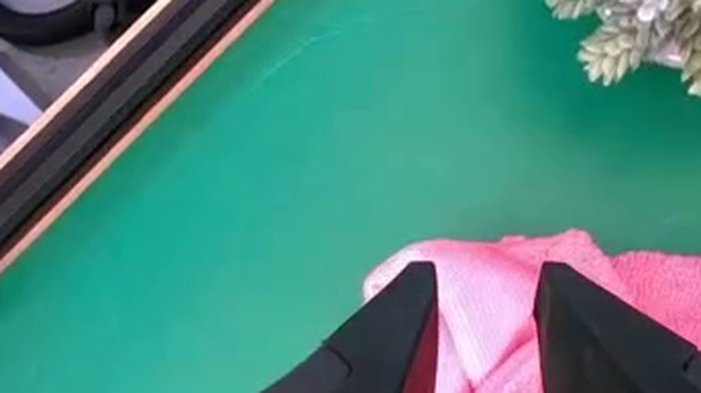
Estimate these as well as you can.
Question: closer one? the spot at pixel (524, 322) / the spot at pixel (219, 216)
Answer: the spot at pixel (524, 322)

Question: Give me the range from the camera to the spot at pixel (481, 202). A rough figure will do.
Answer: 28 centimeters

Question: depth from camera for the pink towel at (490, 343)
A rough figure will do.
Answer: 22 centimeters

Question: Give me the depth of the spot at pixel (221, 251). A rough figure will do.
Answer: 30 centimeters

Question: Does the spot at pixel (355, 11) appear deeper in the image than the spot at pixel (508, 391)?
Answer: yes

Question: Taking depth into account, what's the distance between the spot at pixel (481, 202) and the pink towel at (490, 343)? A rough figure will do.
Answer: 7 centimeters

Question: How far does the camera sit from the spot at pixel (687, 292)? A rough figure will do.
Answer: 23 centimeters

